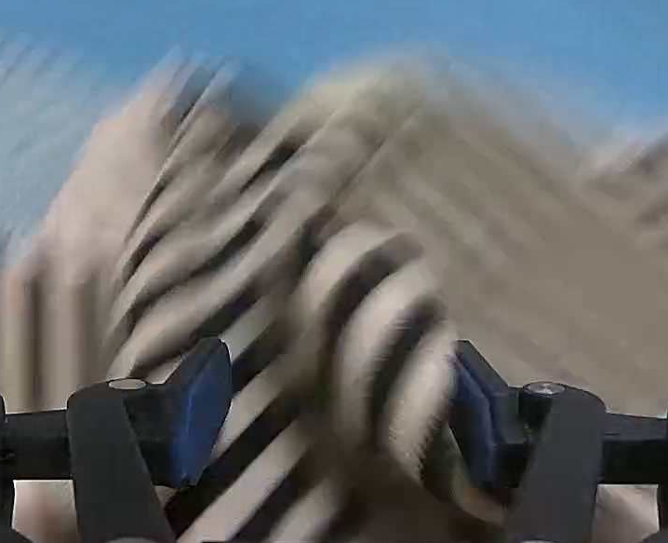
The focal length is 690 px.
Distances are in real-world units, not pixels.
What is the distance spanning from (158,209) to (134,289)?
34 millimetres

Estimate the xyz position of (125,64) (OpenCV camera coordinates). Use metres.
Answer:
(-0.106, -0.102, 0.326)

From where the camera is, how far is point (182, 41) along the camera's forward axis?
352mm

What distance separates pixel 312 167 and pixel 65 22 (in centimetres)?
21.0

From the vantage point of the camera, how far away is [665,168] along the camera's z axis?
34.2cm

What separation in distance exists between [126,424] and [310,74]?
29.2 cm

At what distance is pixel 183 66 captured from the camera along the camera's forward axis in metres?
0.336

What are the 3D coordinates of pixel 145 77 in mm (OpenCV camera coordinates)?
(-94, -94, 322)

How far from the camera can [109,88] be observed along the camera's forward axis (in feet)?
1.021

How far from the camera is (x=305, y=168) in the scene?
223 millimetres

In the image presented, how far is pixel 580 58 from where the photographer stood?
449mm

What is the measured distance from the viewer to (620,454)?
0.095m

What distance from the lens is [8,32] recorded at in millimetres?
324

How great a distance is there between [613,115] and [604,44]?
0.110 metres

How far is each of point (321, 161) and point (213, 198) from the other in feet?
0.122

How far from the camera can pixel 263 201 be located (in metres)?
0.216

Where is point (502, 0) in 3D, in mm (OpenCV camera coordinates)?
(130, -204, 487)
